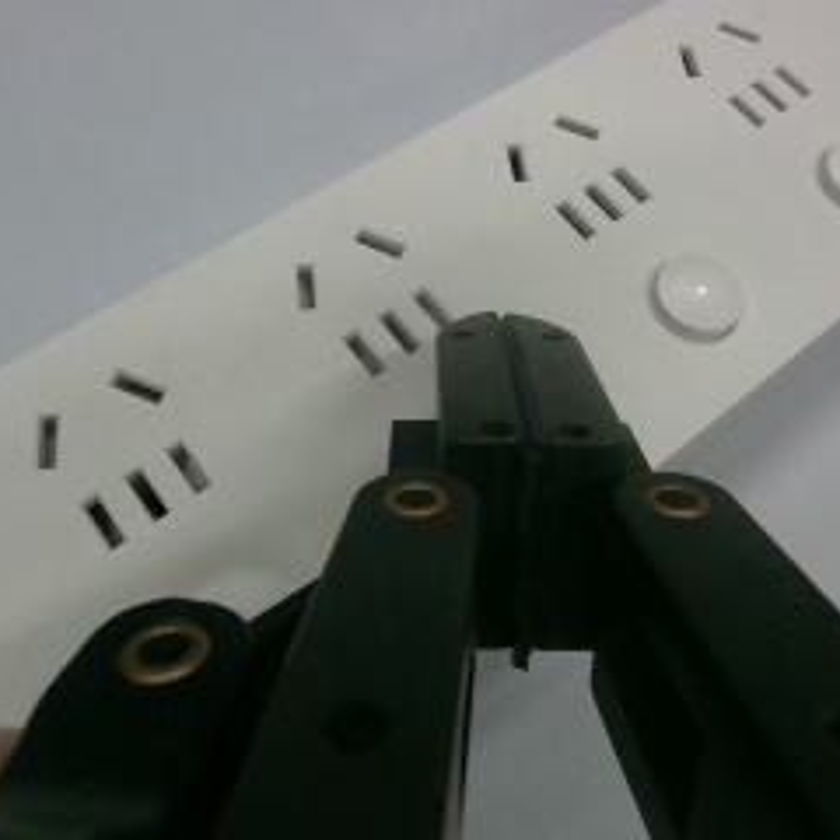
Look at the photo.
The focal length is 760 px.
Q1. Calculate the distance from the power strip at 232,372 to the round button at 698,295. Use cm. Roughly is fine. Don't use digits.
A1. eight centimetres

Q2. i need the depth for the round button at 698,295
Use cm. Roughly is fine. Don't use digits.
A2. twelve centimetres

